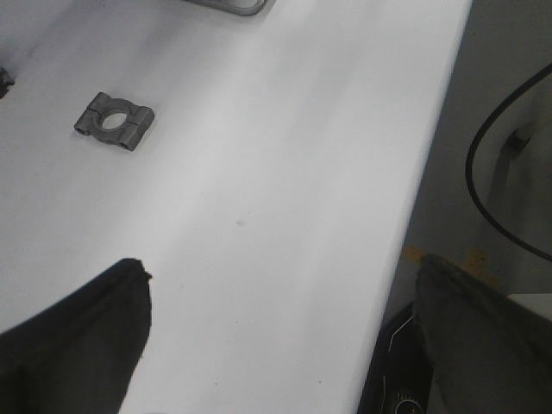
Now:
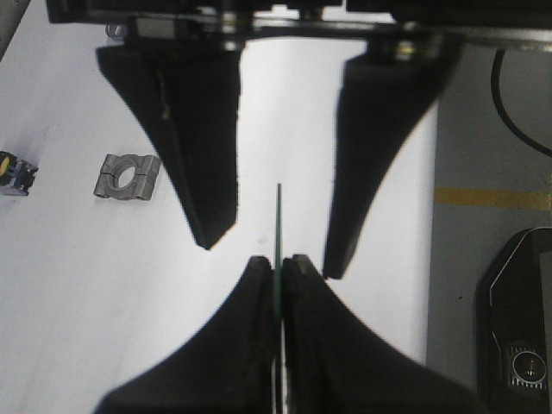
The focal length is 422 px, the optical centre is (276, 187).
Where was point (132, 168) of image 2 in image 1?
[123, 114]
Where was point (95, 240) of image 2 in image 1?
[61, 173]
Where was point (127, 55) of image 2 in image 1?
moved
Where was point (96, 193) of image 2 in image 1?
[76, 127]
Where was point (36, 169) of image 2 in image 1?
[12, 83]
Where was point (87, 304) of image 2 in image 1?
[35, 236]
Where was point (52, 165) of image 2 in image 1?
[32, 83]
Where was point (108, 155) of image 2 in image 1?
[100, 93]
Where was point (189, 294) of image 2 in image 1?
[151, 254]
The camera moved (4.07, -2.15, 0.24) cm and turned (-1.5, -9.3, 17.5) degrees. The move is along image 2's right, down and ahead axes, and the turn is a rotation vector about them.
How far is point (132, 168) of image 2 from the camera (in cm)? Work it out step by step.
Match in image 1: (123, 114)
Lens distortion: small
Corrected for the turn = (123, 114) rotated by (1.5, 9.3, -17.5) degrees = (180, 144)
Shift in x = 180 - 132 = 48 px
Pixels from centre = 180 - 276 = -96 px
Depth = (focal length * move right - pixels from centre * move ahead) / shift = (422 * 4.07 - (-96) * 0.24) / 48 = (1717.54 - (-23.04)) / 48 = 1740.58 / 48 = 36.3 cm
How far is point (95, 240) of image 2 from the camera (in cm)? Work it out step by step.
Match in image 1: (61, 173)
Lens distortion: small
Corrected for the turn = (61, 173) rotated by (1.5, 9.3, -17.5) degrees = (144, 214)
Shift in x = 144 - 95 = 49 px
Pixels from centre = 144 - 276 = -132 px
Depth = (focal length * move right - pixels from centre * move ahead) / shift = (422 * 4.07 - (-132) * 0.24) / 49 = (1717.54 - (-31.68)) / 49 = 1749.22 / 49 = 35.7 cm
